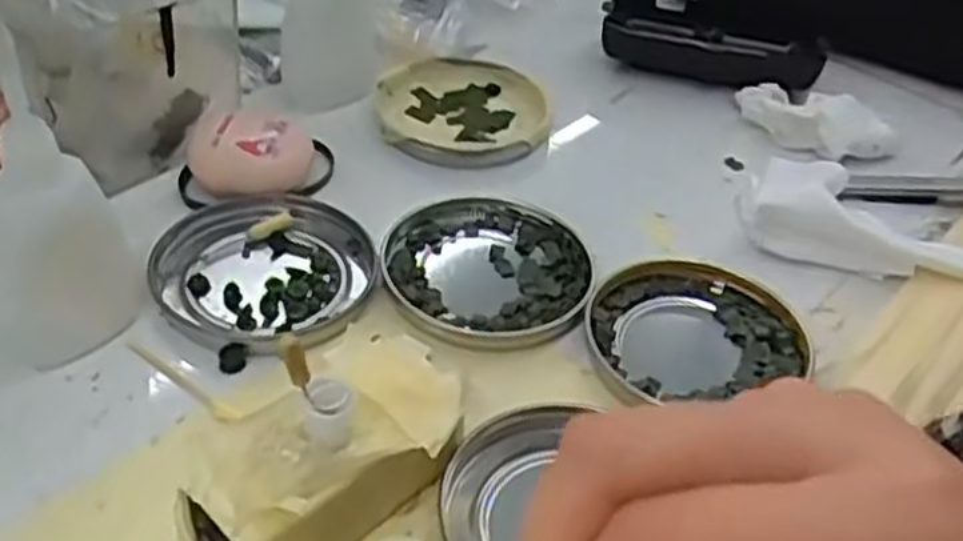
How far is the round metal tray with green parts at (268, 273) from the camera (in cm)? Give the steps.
Endpoints: (146, 274), (377, 274)
Actual size ≈ 8.5 cm
Apparent size = 377 − 146 = 231 px
Focal length ≈ 980 px
Distance = focal length × actual size ÷ apparent size = 980 × 8.5 ÷ 231 = 36.1 cm
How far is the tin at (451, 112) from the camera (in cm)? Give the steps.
Endpoints: (375, 112), (552, 113)
Actual size ≈ 8.3 cm
Apparent size = √((552 − 375)² + (113 − 112)²) = 177 px
Distance = focal length × actual size ÷ apparent size = 980 × 8.3 ÷ 177 = 46.0 cm
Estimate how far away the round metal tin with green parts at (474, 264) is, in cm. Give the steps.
Endpoints: (381, 272), (594, 272)
Actual size ≈ 8.1 cm
Apparent size = 594 − 381 = 213 px
Distance = focal length × actual size ÷ apparent size = 980 × 8.1 ÷ 213 = 37.3 cm
